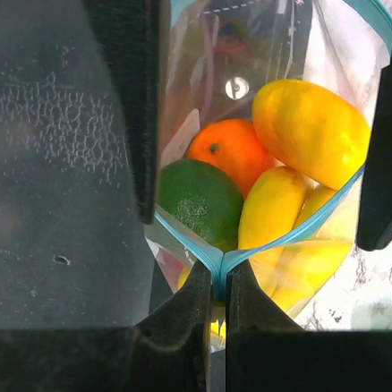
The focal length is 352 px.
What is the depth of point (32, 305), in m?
0.497
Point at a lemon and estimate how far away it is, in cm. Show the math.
Pixel: (312, 125)
Endpoints: (287, 164), (332, 92)
Apparent size = √((332 - 287)² + (164 - 92)²) = 85 px
True size ≈ 5.0 cm
Depth = focal length × true size / apparent size = 352 × 5.0 / 85 = 20.7 cm
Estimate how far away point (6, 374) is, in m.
0.030
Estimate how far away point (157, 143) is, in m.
0.084
